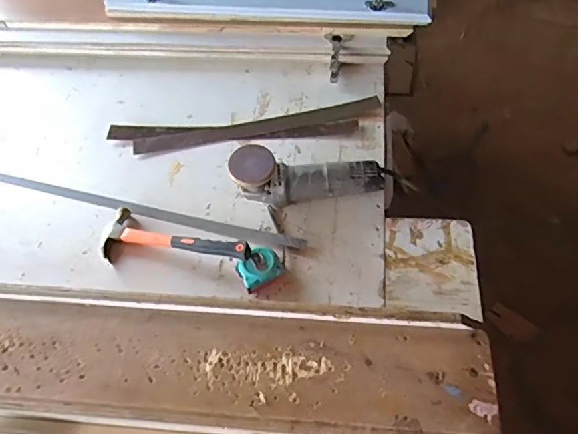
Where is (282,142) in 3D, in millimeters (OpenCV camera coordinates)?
(-13, -150, 1001)

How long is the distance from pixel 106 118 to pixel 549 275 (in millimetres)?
1448

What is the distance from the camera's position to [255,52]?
117.3 cm

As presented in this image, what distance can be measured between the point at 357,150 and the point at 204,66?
452 millimetres

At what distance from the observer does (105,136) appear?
1048 millimetres

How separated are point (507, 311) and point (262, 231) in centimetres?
112.6

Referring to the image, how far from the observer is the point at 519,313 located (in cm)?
161.5

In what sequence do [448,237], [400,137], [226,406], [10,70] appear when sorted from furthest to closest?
[400,137] > [10,70] > [448,237] > [226,406]

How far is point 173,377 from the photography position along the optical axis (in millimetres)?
706

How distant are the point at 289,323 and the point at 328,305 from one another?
66mm

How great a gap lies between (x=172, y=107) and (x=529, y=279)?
128.5 centimetres

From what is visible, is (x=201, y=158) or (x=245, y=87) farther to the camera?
(x=245, y=87)

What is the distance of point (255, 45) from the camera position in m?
1.171

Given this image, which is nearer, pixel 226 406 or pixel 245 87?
pixel 226 406

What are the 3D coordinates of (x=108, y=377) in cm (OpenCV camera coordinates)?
(-25.8, 23.0, 71.5)

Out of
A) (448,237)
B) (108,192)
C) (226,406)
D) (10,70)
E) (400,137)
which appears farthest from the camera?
(400,137)

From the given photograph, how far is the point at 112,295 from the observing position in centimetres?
77.6

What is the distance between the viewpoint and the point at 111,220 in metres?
0.886

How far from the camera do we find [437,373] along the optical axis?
677 millimetres

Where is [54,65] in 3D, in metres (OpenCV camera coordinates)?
(-0.566, -0.366, 1.217)

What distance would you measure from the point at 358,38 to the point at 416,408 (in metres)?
0.796

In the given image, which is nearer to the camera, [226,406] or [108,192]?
[226,406]

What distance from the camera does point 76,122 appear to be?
1095 millimetres
